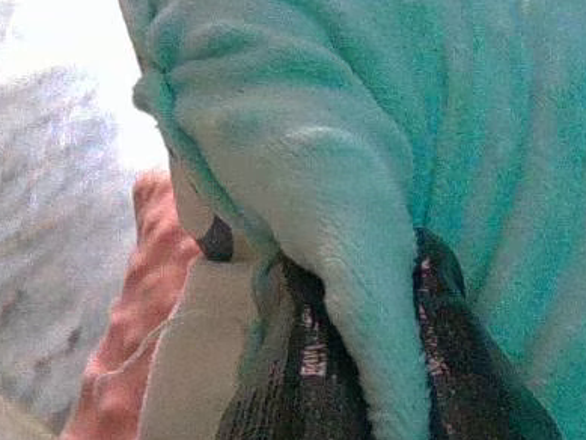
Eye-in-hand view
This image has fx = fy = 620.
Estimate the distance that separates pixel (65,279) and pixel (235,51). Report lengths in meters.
~0.699 m
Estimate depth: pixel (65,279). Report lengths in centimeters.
~74.7 cm
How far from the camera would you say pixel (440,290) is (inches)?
~2.8 in
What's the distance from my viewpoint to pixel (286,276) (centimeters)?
~7.2 cm
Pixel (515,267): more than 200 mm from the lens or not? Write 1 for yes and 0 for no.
0
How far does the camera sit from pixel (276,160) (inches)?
~3.2 in
